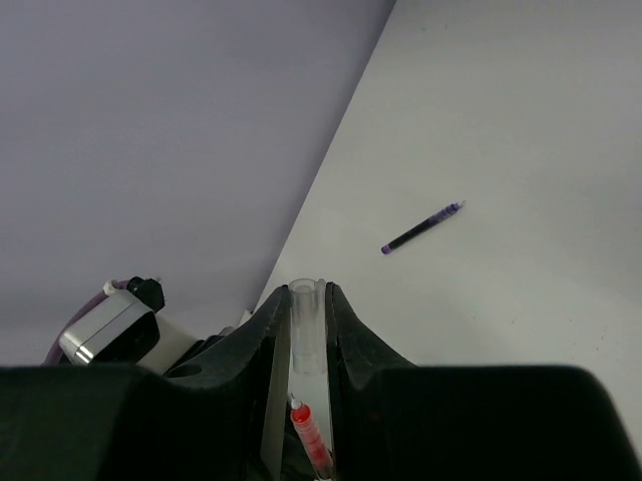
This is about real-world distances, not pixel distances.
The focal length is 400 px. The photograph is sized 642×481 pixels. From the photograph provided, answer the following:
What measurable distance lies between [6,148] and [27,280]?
20.2cm

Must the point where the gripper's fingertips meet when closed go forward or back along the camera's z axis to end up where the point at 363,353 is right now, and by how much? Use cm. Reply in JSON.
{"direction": "back", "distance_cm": 6.5}

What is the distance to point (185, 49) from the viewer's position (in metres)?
0.595

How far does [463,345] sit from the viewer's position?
0.353 meters

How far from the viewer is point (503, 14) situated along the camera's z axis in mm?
450

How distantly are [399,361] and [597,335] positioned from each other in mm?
259

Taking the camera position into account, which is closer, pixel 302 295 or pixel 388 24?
pixel 302 295

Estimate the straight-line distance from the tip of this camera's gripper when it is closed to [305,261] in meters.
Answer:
0.499

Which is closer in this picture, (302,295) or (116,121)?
(302,295)

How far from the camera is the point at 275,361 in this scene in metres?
0.093

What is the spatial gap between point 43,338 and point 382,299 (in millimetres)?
575

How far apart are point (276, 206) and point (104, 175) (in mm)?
283

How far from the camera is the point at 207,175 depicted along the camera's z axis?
66.9 centimetres

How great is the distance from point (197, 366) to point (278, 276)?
2.117 feet

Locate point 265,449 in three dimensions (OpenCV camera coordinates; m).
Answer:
(-0.012, 0.041, 0.079)

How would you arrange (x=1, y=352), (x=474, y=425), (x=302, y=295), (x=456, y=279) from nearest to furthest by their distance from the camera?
(x=474, y=425)
(x=302, y=295)
(x=456, y=279)
(x=1, y=352)

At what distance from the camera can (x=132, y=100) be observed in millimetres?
592

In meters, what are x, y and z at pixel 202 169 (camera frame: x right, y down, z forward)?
(-0.202, -0.123, 0.663)

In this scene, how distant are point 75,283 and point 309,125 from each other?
18.67 inches

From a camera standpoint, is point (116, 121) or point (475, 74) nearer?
point (475, 74)

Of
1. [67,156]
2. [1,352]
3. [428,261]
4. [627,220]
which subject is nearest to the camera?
[627,220]

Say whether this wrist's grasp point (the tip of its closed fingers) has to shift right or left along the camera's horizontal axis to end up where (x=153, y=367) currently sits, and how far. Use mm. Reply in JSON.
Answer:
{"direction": "left", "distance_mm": 97}

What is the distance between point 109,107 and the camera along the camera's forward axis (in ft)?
1.914

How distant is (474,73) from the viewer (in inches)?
18.03

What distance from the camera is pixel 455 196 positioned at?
42.1cm

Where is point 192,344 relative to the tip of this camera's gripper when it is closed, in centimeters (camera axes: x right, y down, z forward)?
(-7.9, 4.6, 10.5)

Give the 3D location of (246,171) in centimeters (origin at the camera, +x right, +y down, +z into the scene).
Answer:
(-13.3, -12.5, 69.1)
